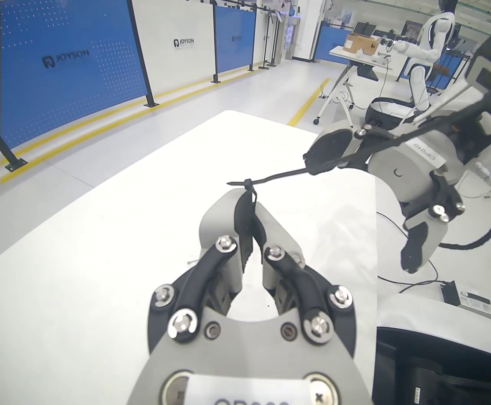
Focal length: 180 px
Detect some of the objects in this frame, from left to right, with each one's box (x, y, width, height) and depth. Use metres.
1. white folding table: [0, 111, 377, 294], 0.250 m
2. white partition panel: [133, 0, 82, 95], 2.113 m
3. blue partition panel: [215, 7, 41, 66], 2.833 m
4. white partition panel: [253, 10, 22, 53], 3.377 m
5. white folding table: [313, 46, 78, 82], 1.735 m
6. blue partition panel: [314, 24, 36, 40], 4.377 m
7. cardboard box: [343, 34, 37, 22], 1.819 m
8. computer monitor: [352, 21, 24, 17], 2.615 m
9. white humanoid robot: [365, 0, 92, 130], 1.937 m
10. computer monitor: [401, 20, 22, 21], 3.681 m

